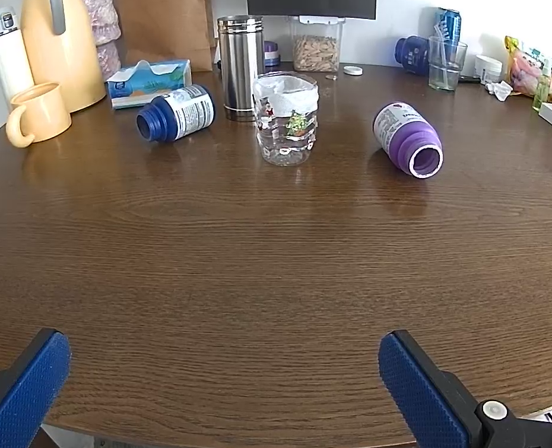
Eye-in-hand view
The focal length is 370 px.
[INFO] lens-to-spot at (x=81, y=374) distance: 211 mm
[INFO] which farther the spot at (x=221, y=263) vs the spot at (x=345, y=371): the spot at (x=221, y=263)
[INFO] the spot at (x=64, y=410) camera range: 188 mm
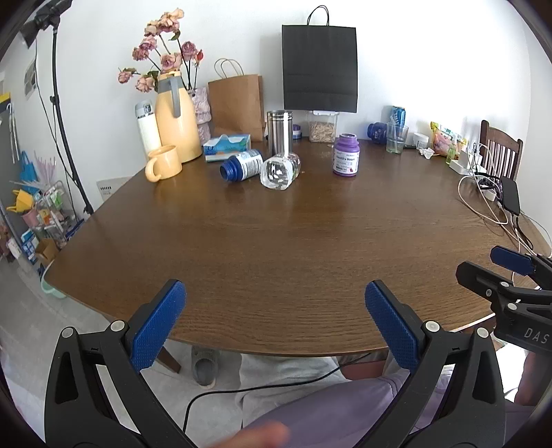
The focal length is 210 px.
[INFO] lens-to-spot at (x=260, y=88) distance: 690 mm
[INFO] which farther the spot at (x=207, y=71) vs the spot at (x=230, y=281): the spot at (x=207, y=71)
[INFO] the spot at (x=114, y=282) camera range: 256 mm
